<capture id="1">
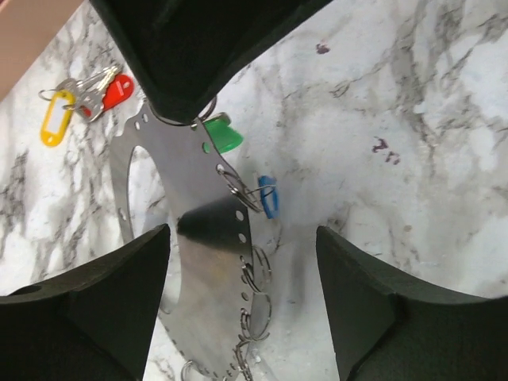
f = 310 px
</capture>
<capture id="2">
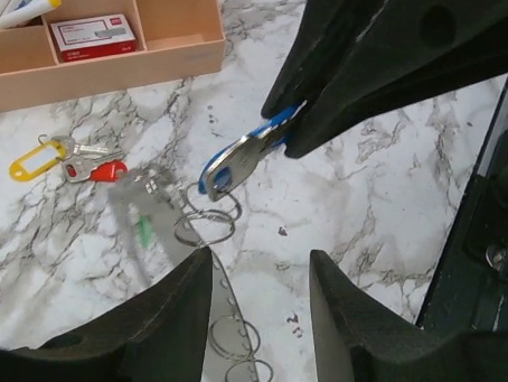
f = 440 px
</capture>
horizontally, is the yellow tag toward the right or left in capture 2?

left

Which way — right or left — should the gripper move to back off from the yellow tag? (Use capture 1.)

right

